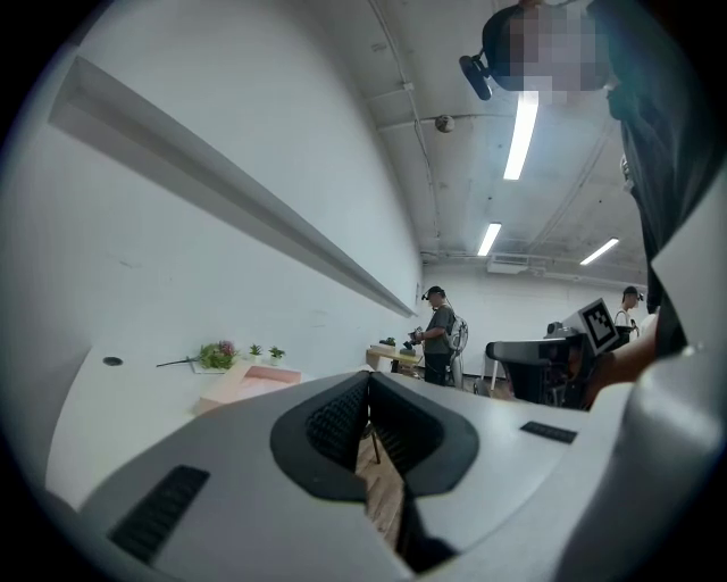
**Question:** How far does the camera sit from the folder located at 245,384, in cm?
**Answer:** 40.8 centimetres

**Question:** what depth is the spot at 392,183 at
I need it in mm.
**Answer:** 2095 millimetres

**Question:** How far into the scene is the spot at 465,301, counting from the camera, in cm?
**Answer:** 448.3 centimetres

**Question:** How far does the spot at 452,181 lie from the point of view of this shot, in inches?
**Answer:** 91.5 inches

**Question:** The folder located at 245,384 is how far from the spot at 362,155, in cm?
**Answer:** 176.4 centimetres

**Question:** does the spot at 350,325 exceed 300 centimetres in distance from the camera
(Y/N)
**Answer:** N

